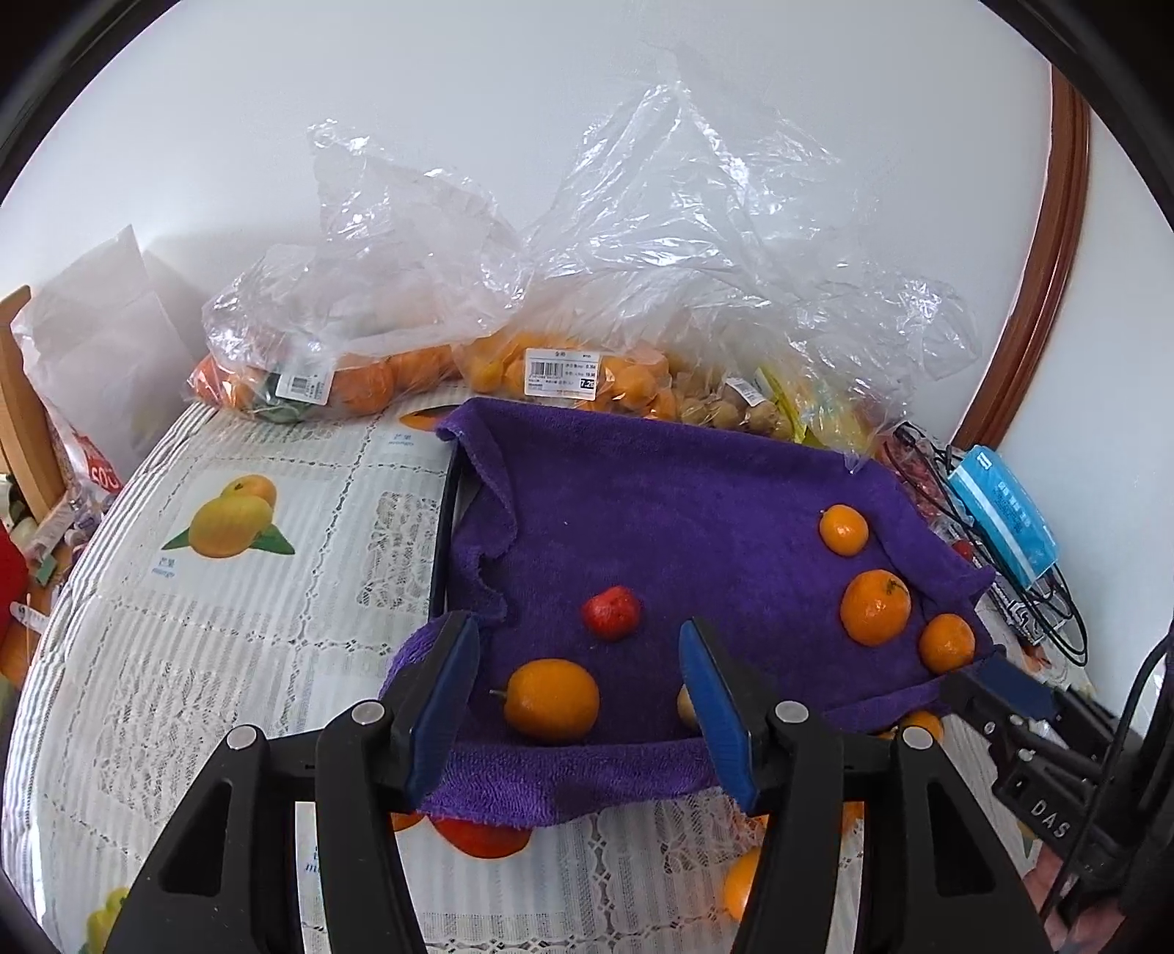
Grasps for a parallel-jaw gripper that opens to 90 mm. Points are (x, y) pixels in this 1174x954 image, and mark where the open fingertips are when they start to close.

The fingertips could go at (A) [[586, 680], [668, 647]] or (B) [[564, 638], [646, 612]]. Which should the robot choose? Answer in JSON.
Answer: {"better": "B", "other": "misses"}

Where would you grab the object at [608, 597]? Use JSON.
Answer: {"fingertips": [[590, 592], [627, 663]]}

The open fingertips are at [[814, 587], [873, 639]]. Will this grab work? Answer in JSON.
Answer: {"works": false, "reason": "finger_hits_object"}

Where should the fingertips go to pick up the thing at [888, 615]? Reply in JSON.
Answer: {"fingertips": [[823, 600], [903, 640]]}

